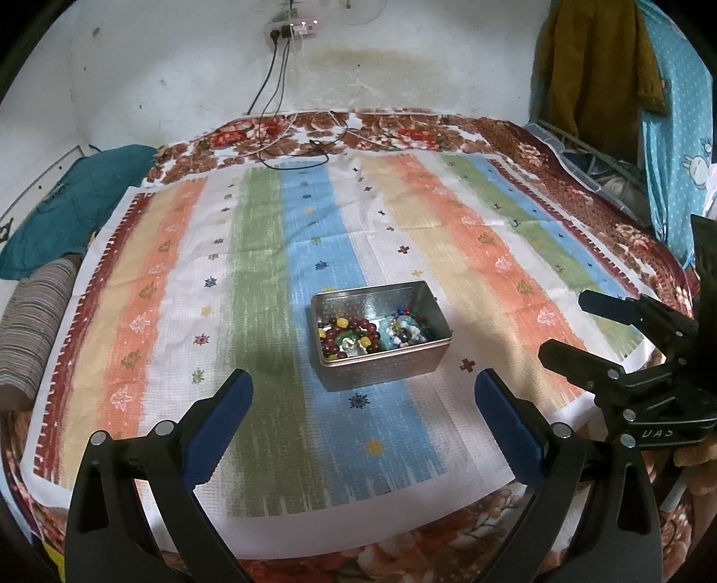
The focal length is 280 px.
Roughly how far is the spot at 329,374 from the spot at 421,80 in the actual scene (metres)? Answer in JSON.
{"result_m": 1.161}
Depth of the spot at 264,294 from the viewer (metres)? Answer in JSON.
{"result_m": 0.389}
quick q: the spot at 369,367 farther from cam than the spot at 302,136? Answer in JSON.
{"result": false}
Can you tell me which is farther away, the spot at 180,283 or the spot at 421,80? Answer in JSON.
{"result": "spot at 421,80"}
Of the spot at 331,140 and the spot at 329,374, which is a longer way from the camera? Answer in JSON.
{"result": "spot at 331,140"}
Estimate the distance that separates the spot at 302,136 and the spot at 264,294. Answer in metres. Answer in JSON.
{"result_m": 0.699}
How much is the distance from the spot at 331,140 to the spot at 180,283 (metres)? Answer in JSON.
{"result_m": 0.676}
